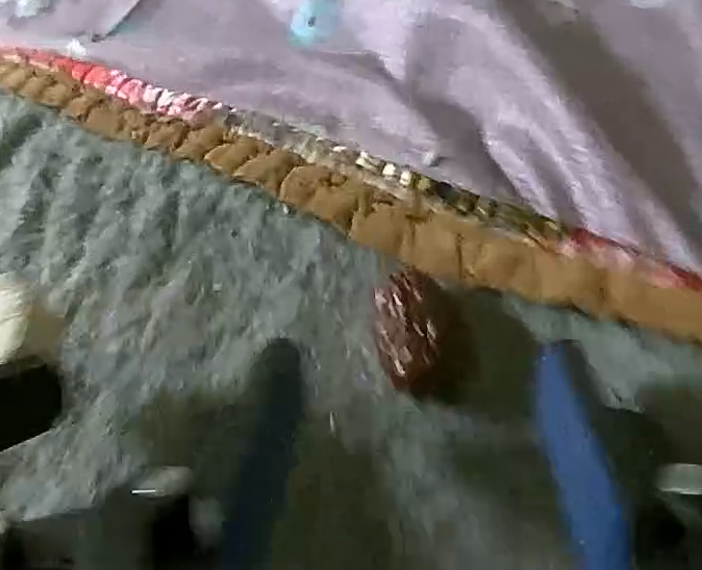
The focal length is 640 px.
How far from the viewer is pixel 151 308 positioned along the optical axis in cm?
16.6

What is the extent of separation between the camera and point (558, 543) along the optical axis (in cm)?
11.9

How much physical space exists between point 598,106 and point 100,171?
0.519ft

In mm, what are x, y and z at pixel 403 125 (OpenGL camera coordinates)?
(15, 46, -181)

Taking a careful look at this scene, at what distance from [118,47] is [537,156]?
16.6cm

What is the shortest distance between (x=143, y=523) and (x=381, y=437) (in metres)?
0.071

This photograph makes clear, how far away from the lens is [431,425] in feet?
0.450

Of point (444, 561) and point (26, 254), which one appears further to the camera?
point (26, 254)

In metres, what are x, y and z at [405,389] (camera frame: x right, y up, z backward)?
(0.012, -0.024, -0.142)

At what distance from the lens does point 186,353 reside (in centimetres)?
15.8

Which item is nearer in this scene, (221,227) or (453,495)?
(453,495)

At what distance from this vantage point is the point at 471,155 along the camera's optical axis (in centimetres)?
17.3

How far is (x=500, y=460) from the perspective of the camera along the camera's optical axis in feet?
0.428

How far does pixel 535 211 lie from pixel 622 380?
0.163ft

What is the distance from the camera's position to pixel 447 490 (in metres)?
0.130

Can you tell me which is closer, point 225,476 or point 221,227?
point 225,476

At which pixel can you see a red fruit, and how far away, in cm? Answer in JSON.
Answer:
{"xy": [416, 330], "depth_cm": 13.6}

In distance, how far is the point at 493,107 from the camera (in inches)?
7.03
